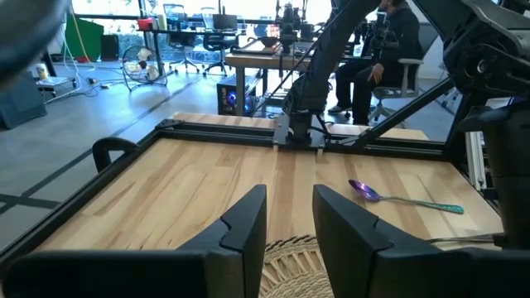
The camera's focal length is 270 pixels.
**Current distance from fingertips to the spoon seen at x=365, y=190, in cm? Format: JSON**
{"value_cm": 43.7}

